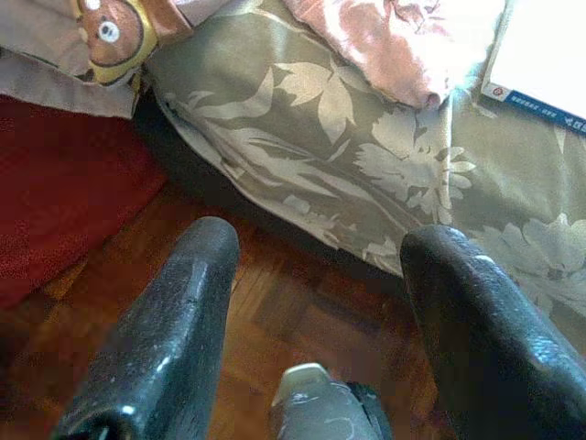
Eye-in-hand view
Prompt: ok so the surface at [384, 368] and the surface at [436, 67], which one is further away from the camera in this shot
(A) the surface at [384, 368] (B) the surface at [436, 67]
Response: A

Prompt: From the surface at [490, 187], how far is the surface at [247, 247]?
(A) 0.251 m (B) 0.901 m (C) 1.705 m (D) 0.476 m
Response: D

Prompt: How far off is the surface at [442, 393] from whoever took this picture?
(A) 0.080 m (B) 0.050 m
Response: A

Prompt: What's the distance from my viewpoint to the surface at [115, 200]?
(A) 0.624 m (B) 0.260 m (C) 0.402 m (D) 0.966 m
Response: A

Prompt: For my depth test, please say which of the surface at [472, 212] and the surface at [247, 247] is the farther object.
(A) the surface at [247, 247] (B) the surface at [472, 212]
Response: A

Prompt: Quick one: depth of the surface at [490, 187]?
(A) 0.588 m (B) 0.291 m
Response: B

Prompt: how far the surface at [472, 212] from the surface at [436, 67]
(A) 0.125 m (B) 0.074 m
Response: A

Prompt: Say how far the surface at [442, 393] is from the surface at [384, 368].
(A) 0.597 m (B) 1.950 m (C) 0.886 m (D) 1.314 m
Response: A

